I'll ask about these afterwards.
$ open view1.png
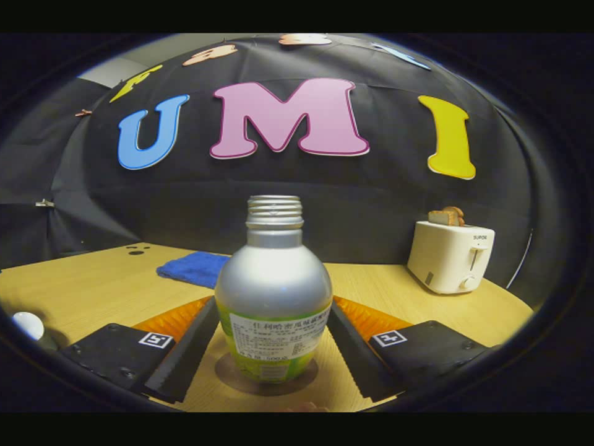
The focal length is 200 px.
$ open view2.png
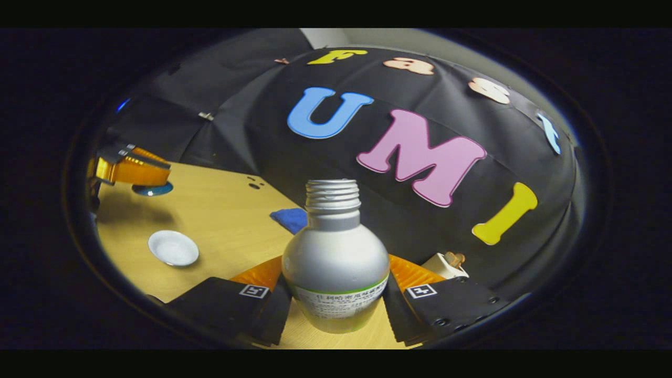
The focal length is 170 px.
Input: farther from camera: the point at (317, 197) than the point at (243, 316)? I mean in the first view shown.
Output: Yes.
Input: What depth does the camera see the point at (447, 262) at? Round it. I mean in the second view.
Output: 0.46 meters.
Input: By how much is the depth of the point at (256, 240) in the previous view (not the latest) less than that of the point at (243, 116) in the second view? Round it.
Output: 0.61 meters.
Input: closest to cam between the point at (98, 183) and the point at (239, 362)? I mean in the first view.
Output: The point at (239, 362).
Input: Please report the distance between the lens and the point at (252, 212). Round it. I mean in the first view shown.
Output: 0.10 meters.
